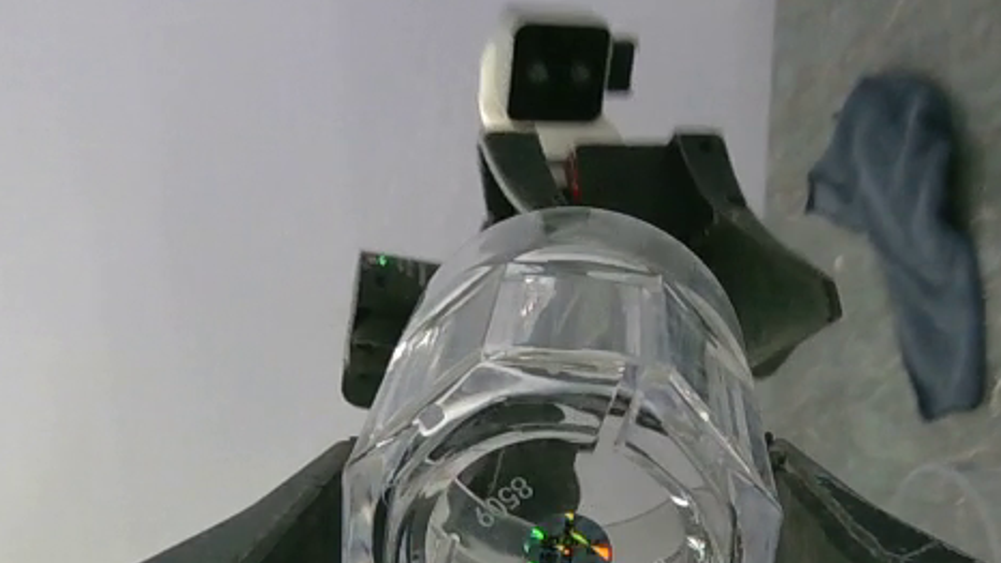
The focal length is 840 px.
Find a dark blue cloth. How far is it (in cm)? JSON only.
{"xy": [881, 179], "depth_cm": 54.6}
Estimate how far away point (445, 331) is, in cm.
13.6
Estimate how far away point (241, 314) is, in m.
0.790
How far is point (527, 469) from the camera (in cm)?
12.5
